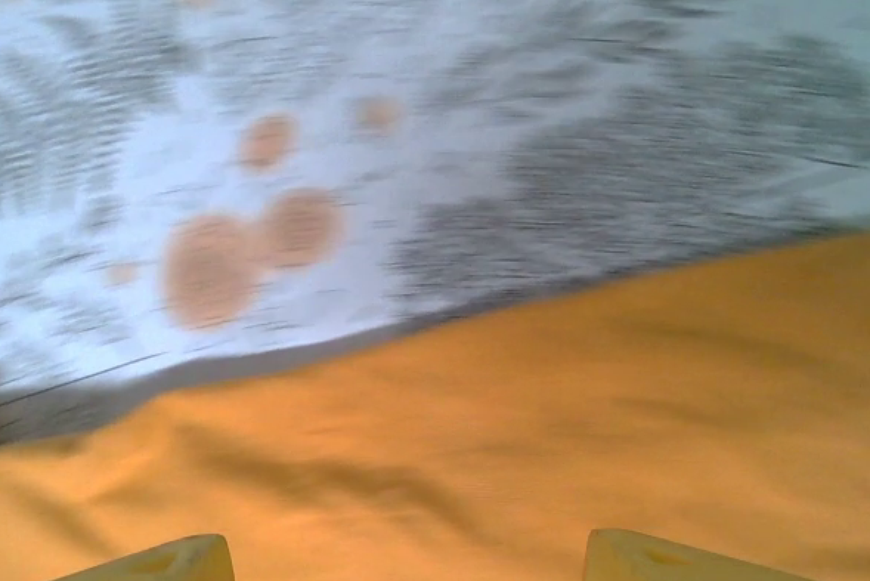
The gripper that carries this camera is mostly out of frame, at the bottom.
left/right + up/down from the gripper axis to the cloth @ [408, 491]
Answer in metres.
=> right: 0.002, then down: 0.048
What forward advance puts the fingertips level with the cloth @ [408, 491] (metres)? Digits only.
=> 0.075
